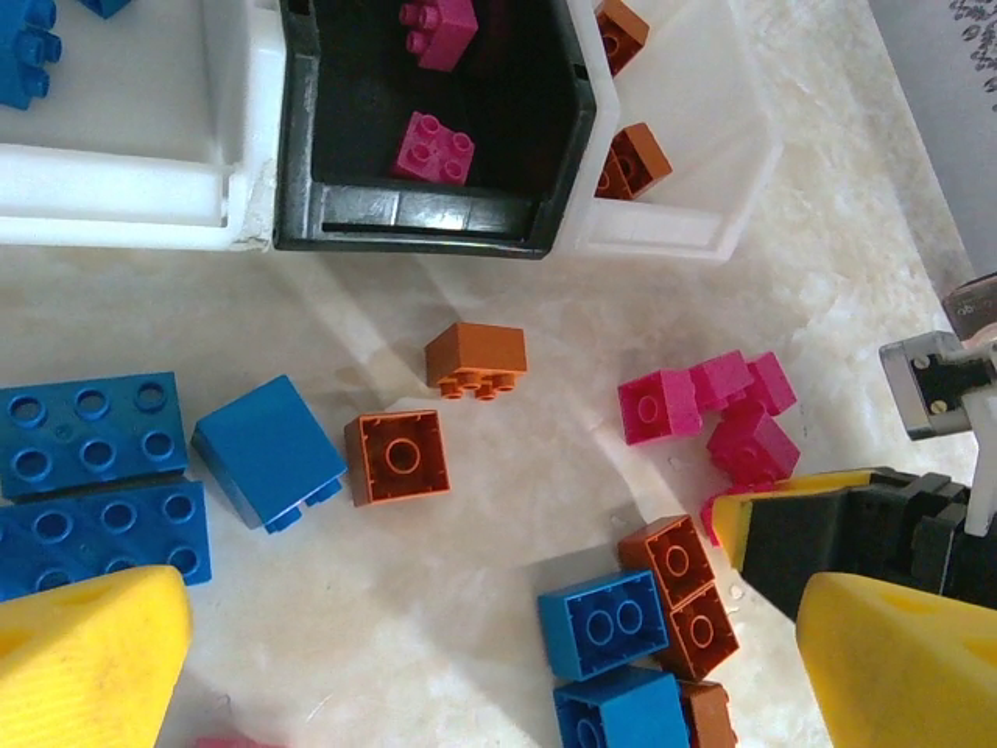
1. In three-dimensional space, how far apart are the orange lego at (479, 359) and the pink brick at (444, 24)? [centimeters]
roughly 16 centimetres
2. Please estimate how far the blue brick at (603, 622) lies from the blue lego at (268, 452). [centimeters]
15 centimetres
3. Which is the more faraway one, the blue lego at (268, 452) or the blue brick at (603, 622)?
The blue brick, by depth.
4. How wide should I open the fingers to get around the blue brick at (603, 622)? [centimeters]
That'd be about 3 centimetres.
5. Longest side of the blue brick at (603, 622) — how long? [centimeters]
close to 5 centimetres
